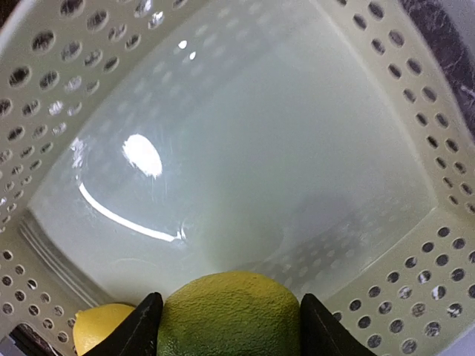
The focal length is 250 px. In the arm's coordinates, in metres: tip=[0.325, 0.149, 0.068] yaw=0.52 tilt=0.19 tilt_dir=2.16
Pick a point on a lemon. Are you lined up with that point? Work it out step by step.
Lemon: at (96, 322)
Where the gripper would land: (231, 307)
Error right in the picture: about -0.085 m
Error up in the picture: about -0.047 m
Picture right, in the arm's axes = (cos(yaw), sin(yaw)) = (cos(0.52), sin(0.52)) = (0.868, 0.497)
Picture up, in the arm's axes = (-sin(yaw), cos(yaw)) = (-0.497, 0.868)
Move = error right * picture right + error up * picture up = -0.085 * (0.868, 0.497) + (-0.047) * (-0.497, 0.868) = (-0.050, -0.083) m
New position = tip + move = (0.325, 0.149) + (-0.050, -0.083) = (0.275, 0.066) m
Length of the move = sqrt((-0.050)^2 + (-0.083)^2) = 0.097 m
Lined up (within 0.02 m)? 0.097 >= 0.02, so no
